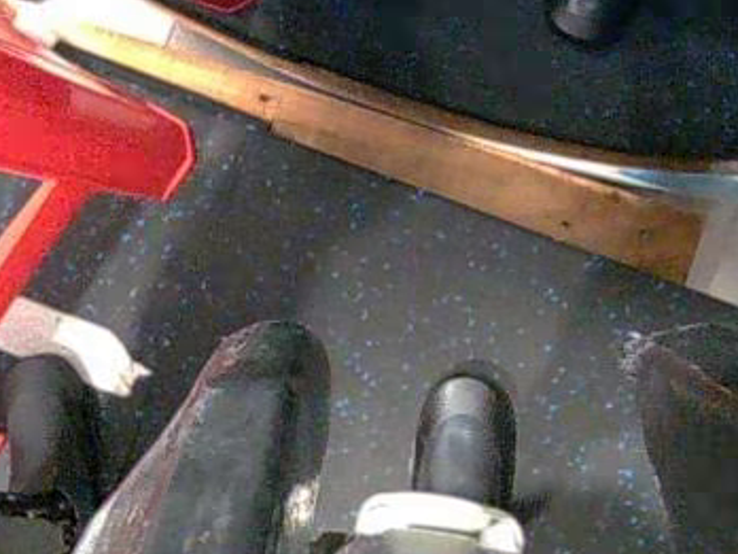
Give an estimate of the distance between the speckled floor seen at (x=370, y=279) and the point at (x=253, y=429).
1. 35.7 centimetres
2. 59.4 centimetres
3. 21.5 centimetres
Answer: 2
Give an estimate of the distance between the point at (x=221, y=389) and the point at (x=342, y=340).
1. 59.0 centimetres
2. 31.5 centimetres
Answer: 1
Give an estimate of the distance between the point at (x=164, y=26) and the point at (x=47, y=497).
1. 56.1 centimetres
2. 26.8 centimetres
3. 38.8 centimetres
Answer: 3
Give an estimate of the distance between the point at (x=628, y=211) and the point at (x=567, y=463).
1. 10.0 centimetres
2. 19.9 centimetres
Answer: 2
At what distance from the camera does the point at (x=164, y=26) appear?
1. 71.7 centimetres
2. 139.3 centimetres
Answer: 1
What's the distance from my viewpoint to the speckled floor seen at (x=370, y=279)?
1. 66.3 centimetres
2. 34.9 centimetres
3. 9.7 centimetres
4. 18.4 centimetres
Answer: 1
